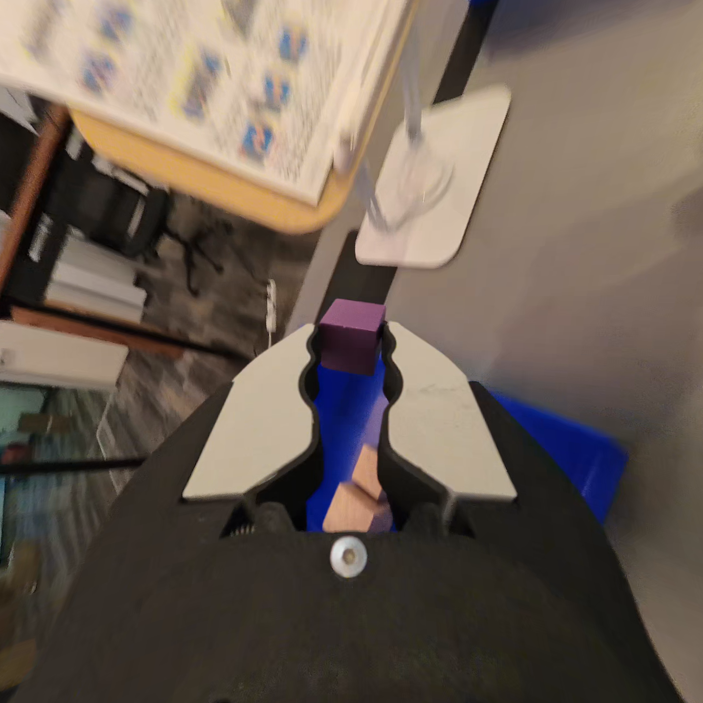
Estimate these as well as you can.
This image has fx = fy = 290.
Input: how far away is the surface at 108,247 from the camera in this shot
Output: Somewhere near 2.08 m.
Input: distance camera the surface at 168,307
Output: 2.92 m or so.
Input: Is the surface at 73,374 more distant from the camera than 6 m? True or false?
Output: false
Input: How far into the scene is the surface at 618,699, counting from the camera?
Output: 0.04 m.
Input: Give me the range from the camera to the surface at 540,583.
Output: The depth is 0.05 m.
